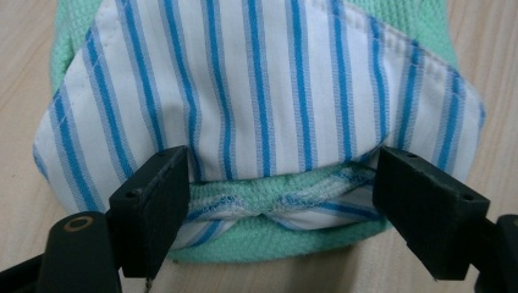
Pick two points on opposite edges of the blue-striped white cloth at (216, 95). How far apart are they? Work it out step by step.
True size ≈ 13.7 cm
Edge pixels: (47, 110), (459, 74)
Apparent size = √((459 - 47)² + (110 - 74)²) = 414 px
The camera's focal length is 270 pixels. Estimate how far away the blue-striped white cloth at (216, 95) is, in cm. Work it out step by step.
Depth = focal length · true size / apparent size = 270 · 13.7 / 414 = 8.9 cm
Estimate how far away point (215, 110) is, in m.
0.09
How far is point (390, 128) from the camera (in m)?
0.09
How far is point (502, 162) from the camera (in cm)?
11.9
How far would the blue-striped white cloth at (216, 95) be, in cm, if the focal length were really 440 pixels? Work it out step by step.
Depth = focal length · true size / apparent size = 440 · 13.7 / 414 = 14.6 cm
